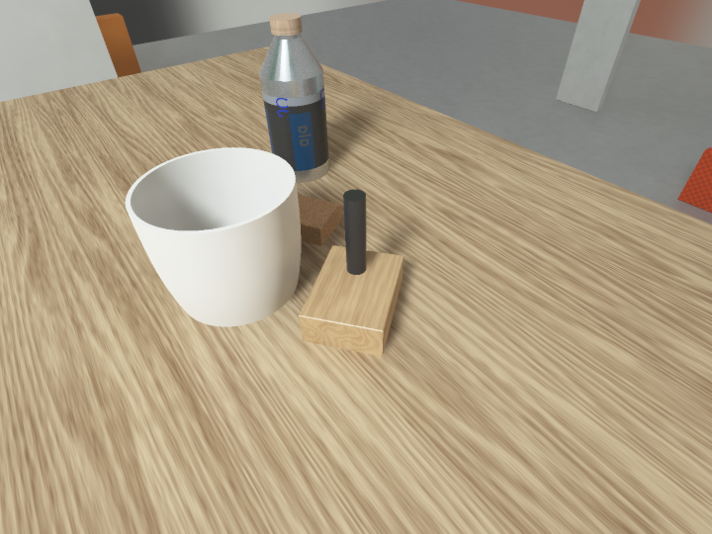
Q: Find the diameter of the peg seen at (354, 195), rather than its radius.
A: 0.015 metres
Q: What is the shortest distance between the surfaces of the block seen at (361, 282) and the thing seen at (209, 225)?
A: 0.019 metres
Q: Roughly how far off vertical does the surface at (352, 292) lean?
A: 90 deg
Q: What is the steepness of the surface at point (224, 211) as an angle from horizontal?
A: 84 deg
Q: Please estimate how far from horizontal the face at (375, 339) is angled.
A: 90 deg
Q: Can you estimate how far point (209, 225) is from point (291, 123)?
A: 0.143 metres
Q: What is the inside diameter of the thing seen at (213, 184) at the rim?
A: 0.109 metres
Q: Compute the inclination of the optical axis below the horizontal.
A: 41 deg
